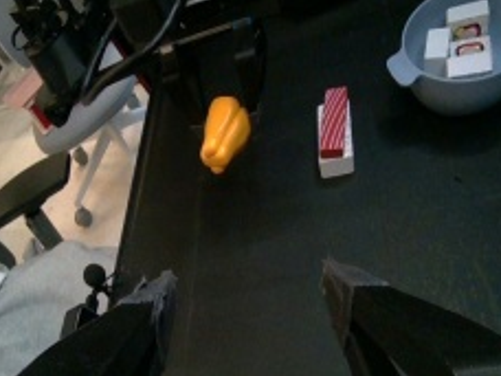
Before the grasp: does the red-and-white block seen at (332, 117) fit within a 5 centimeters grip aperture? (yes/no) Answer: yes
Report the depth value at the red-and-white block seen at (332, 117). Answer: about 0.372 meters
